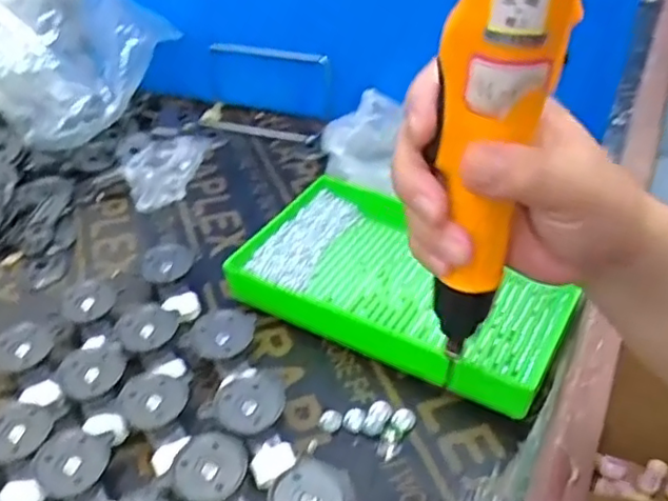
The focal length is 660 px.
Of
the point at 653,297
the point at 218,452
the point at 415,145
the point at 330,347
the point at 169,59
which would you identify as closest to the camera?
the point at 415,145

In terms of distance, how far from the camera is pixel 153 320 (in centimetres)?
48.3

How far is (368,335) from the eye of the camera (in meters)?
0.46

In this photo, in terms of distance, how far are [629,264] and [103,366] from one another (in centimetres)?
33.2

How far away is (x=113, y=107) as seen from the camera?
662 mm

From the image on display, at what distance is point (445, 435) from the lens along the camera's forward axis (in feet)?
1.41

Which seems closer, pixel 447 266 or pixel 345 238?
pixel 447 266

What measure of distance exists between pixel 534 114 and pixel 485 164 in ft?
0.09

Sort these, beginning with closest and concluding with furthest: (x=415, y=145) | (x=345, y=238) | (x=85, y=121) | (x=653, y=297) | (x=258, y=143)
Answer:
(x=415, y=145), (x=653, y=297), (x=345, y=238), (x=85, y=121), (x=258, y=143)

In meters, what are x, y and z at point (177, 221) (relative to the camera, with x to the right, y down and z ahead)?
(-0.147, -0.027, 0.621)

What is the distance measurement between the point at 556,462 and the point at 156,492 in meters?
0.24

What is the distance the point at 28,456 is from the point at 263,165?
0.39 m

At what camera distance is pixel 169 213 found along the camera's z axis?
629 millimetres

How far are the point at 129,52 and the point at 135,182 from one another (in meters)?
0.13

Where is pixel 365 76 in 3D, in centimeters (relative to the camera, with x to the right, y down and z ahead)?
(3.5, -19.7, 75.0)

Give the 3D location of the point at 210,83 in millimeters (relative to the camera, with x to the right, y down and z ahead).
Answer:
(-147, -198, 782)

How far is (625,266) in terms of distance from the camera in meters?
0.31

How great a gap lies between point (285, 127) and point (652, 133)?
2.790ft

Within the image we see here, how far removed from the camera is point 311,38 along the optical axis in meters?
0.73

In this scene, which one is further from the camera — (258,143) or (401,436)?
(258,143)

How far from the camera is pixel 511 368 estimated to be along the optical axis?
464mm

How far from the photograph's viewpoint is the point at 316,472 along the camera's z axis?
1.253ft

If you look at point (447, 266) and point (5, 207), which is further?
point (5, 207)
